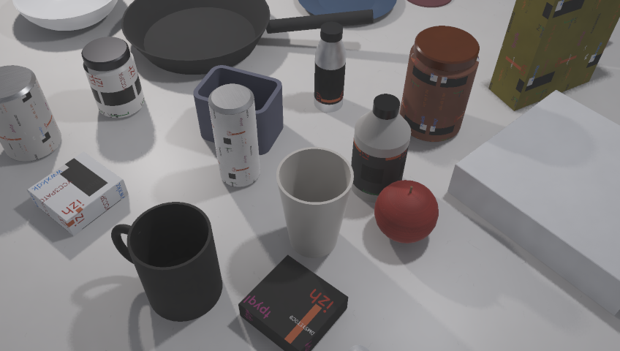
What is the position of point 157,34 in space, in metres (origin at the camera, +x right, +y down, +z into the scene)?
(-0.258, -0.240, 0.956)

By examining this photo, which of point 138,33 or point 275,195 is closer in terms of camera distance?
point 275,195

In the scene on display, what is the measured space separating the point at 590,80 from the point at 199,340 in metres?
0.71

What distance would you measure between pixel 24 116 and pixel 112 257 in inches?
8.54

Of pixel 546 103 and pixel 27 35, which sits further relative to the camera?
pixel 27 35

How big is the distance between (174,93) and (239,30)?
0.607 feet

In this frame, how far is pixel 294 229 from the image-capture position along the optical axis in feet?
2.05

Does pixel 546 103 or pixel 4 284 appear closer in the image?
pixel 4 284

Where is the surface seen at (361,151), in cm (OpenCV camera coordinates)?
(6.1, -2.9, 66.5)

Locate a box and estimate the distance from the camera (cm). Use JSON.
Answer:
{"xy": [78, 192], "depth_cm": 68.7}

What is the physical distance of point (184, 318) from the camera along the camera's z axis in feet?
1.98

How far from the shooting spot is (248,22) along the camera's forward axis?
3.220ft

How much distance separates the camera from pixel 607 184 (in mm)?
674

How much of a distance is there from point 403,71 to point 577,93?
268mm

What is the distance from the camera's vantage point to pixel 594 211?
64.6cm

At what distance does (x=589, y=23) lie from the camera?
0.77 meters

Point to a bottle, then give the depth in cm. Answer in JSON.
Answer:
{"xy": [330, 68], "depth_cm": 77.3}

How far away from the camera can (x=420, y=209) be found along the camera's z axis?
2.071 feet

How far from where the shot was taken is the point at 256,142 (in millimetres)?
695
